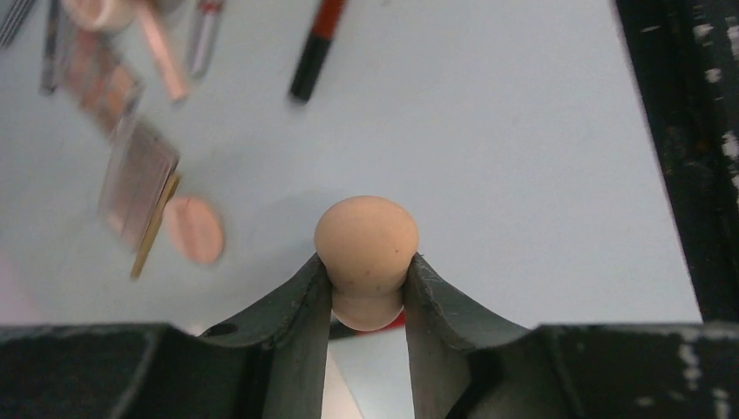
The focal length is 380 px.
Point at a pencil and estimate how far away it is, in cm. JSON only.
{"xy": [324, 30], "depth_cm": 19.6}
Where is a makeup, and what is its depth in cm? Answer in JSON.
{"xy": [145, 157], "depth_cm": 29.8}
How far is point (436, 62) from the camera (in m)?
0.188
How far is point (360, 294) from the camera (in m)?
0.129
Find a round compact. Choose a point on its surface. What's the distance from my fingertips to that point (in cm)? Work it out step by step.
Where the fingertips would meet: pixel (367, 255), depth ≈ 14.9 cm
Round compact: pixel (193, 227), depth ≈ 29.2 cm
Forward = object depth − fingertip depth = 29.2 − 14.9 = 14.3 cm
Right of the fingertips ≈ -13.7 cm
Down from the fingertips ≈ -0.5 cm
Total distance = √(forward² + right² + down²) = √(14.3² + (-13.7)² + (-0.5)²) = 19.8 cm
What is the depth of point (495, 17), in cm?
17.1
